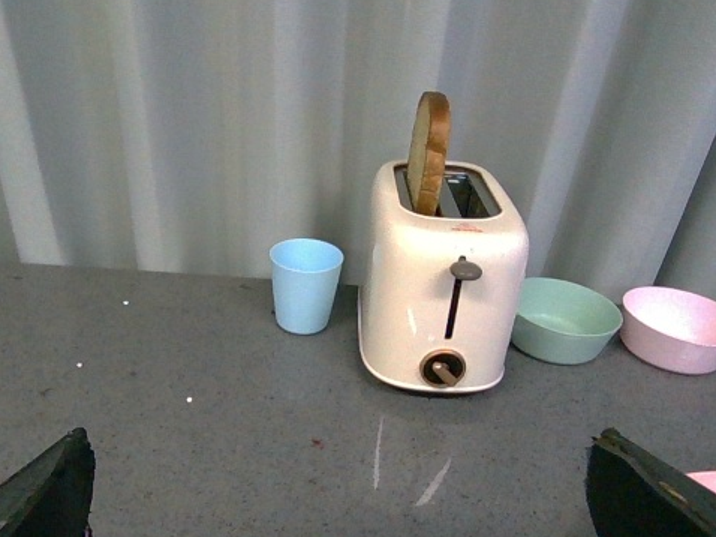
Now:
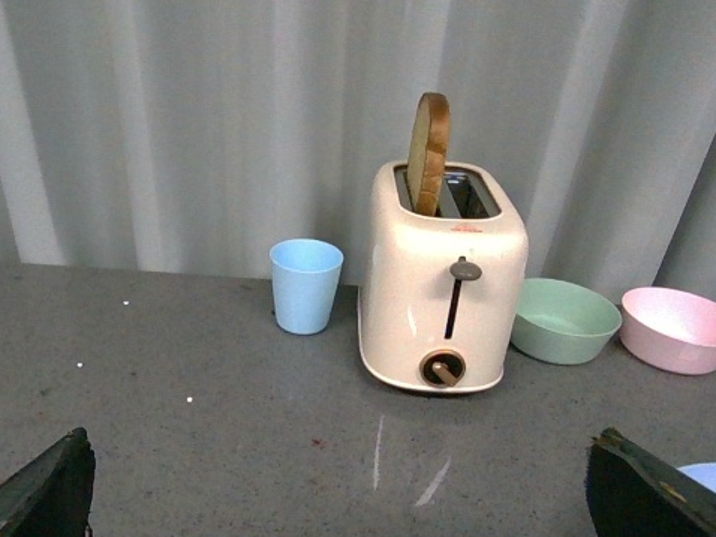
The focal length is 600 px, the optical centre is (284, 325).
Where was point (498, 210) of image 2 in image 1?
[498, 210]
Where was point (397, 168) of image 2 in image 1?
[397, 168]
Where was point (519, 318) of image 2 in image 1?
[519, 318]
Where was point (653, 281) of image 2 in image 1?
[654, 281]
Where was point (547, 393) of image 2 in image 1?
[547, 393]
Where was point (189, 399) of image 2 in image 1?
[188, 399]
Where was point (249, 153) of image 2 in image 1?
[249, 153]
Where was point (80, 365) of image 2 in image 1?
[79, 365]
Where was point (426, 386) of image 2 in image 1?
[426, 386]
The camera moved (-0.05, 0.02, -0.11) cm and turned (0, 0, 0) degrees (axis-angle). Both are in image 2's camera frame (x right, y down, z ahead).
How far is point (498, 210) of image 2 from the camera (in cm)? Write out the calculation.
In image 1: (498, 210)
Lens distortion: small
Corrected for the turn = (498, 210) rotated by (0, 0, 0) degrees = (498, 210)
Shift in x = 498 - 498 = 0 px, too small to triangulate
Depth by eye ≈ 53.3 cm
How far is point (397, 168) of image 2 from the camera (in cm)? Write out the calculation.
In image 1: (397, 168)
Lens distortion: small
Corrected for the turn = (397, 168) rotated by (0, 0, 0) degrees = (397, 168)
Shift in x = 397 - 397 = 0 px, too small to triangulate
Depth by eye ≈ 63.5 cm
